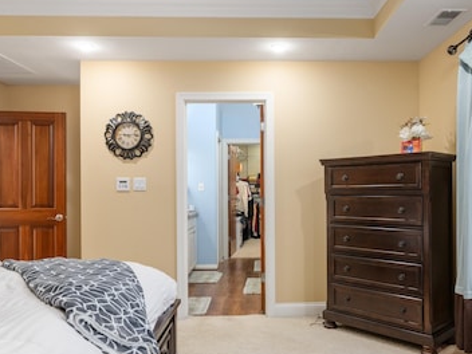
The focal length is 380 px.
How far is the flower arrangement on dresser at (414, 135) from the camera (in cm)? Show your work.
Edge pixels: (414, 117), (414, 152)
Actual span ≈ 27.2 cm
Span in pixels = 152 − 117 = 35 px
Depth = focal length × actual span / span in pixels = 380 × 27.2 / 35 = 295.3 cm
